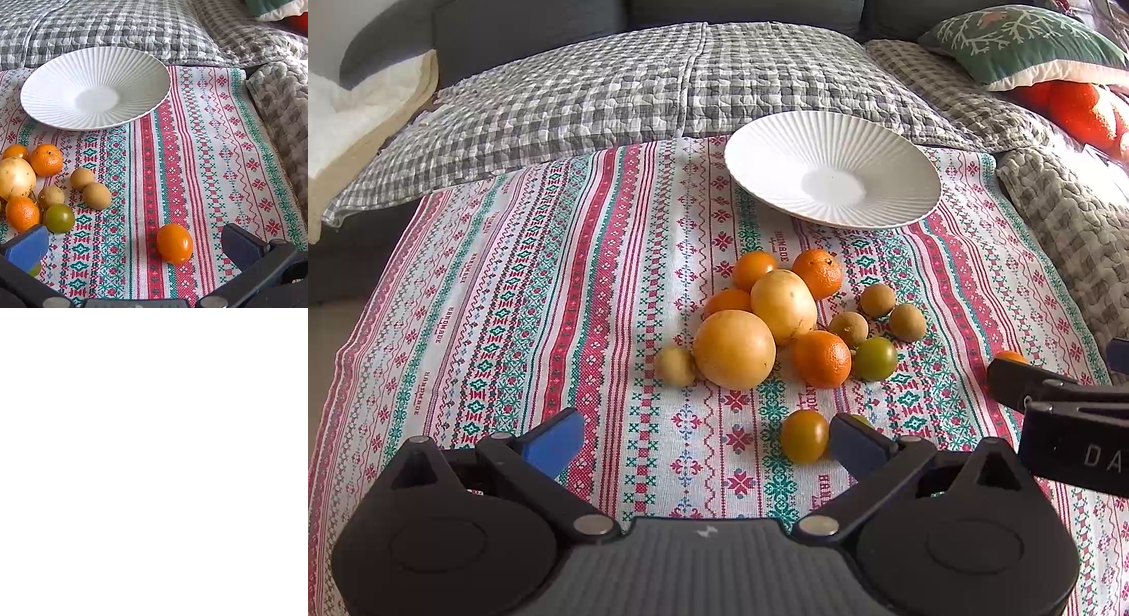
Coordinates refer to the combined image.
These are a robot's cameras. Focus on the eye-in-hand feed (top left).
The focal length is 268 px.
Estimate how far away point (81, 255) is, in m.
0.235
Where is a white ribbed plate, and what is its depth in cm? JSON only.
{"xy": [96, 88], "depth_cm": 39.8}
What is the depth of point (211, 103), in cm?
37.2
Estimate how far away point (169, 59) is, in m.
0.416
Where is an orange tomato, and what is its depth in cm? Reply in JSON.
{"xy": [174, 243], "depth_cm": 21.8}
